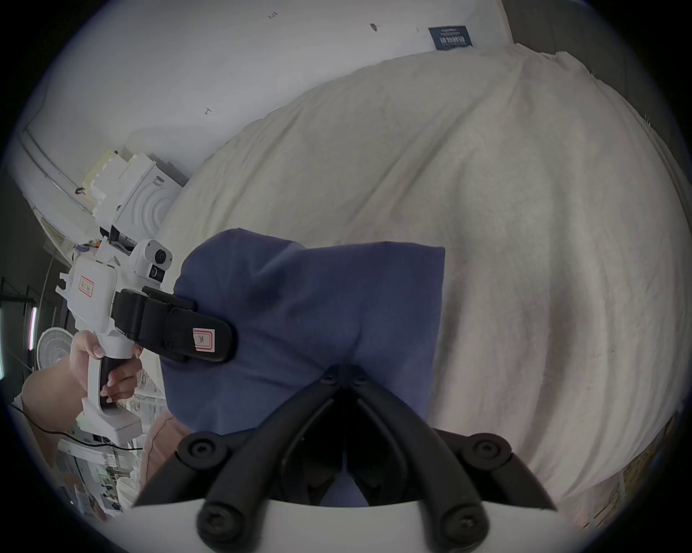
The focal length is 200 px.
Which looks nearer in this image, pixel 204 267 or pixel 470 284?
pixel 470 284

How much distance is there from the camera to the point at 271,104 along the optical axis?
2.505 feet

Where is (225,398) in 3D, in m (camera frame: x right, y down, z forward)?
(-0.087, 0.088, 0.113)

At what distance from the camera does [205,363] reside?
0.130 metres

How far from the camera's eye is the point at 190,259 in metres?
0.149

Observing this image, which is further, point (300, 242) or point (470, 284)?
point (300, 242)

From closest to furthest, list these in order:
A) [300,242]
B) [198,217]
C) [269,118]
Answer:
[300,242] < [198,217] < [269,118]

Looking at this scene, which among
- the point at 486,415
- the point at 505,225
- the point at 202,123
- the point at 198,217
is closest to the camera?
the point at 486,415

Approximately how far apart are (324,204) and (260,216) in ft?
0.340

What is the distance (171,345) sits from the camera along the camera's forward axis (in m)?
0.111

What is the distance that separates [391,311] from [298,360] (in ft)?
0.201

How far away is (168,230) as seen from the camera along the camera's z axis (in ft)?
2.030

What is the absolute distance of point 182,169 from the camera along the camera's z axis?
43.27 inches

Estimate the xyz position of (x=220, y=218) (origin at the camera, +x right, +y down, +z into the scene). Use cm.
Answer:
(-23.0, -10.7, 31.9)

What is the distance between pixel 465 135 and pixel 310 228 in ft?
0.606

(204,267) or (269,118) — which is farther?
(269,118)

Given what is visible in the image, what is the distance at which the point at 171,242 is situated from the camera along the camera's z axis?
49.4 centimetres

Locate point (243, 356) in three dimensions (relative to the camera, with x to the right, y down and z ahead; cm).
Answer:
(-7.1, 5.6, 12.4)

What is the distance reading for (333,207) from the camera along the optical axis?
0.628 feet

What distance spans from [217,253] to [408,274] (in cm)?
14.0

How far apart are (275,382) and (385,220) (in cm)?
14.3

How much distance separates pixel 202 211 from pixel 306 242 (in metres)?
0.408

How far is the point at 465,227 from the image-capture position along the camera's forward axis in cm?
12.6
